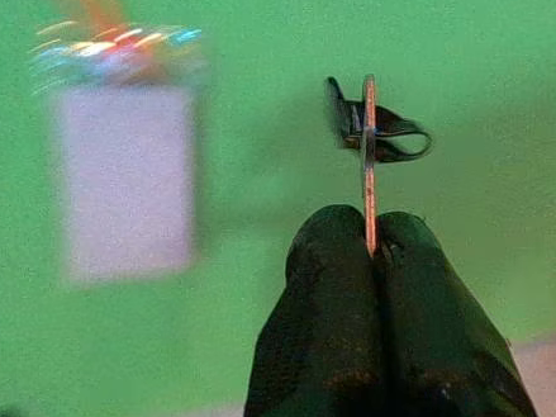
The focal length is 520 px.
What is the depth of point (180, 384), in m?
0.34
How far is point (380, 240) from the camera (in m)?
0.09
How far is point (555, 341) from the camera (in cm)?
35.8
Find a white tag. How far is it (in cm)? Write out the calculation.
Position in the image: (122, 227)
Edges: (63, 185), (192, 178)
Apparent size = sqrt((192 - 63)^2 + (185 - 178)^2) = 129 px
True size: about 5.6 cm
Depth = focal length * true size / apparent size = 520 * 5.6 / 129 = 22.6 cm
